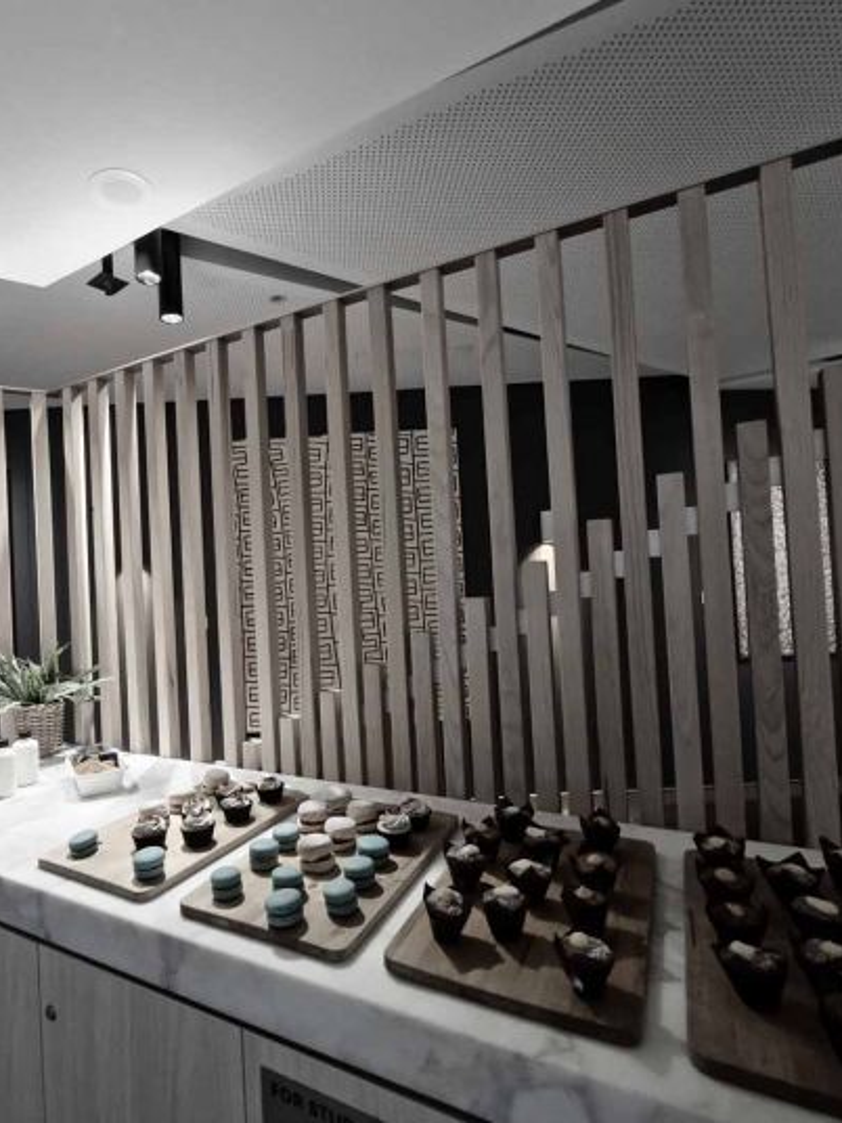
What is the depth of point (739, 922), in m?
0.83
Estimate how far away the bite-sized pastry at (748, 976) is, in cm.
73.8
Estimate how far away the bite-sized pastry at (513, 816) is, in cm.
119.1
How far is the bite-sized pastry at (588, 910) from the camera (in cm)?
87.9
